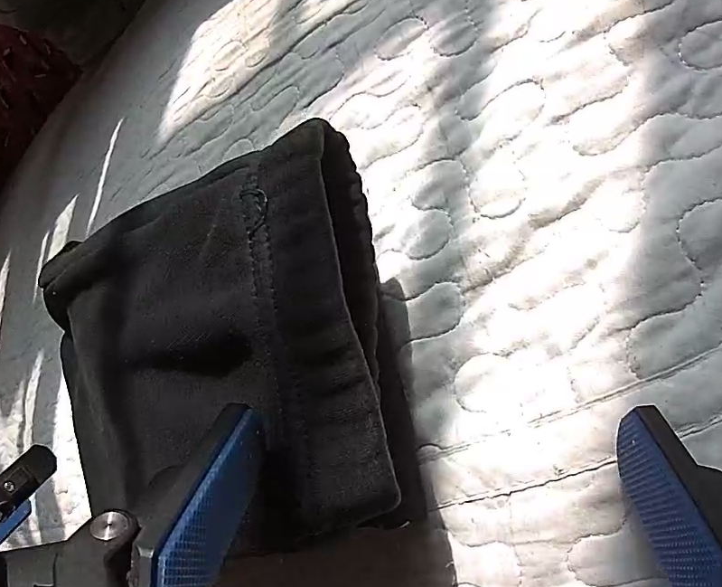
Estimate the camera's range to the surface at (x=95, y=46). 0.482 meters
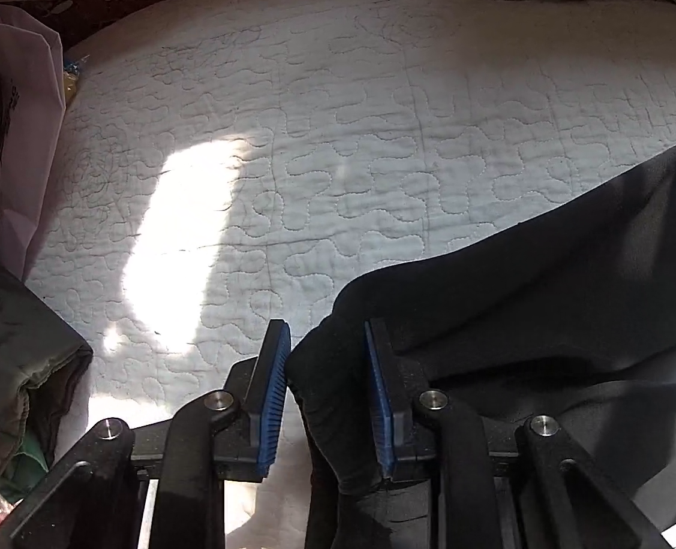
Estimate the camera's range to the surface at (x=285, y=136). 0.244 meters
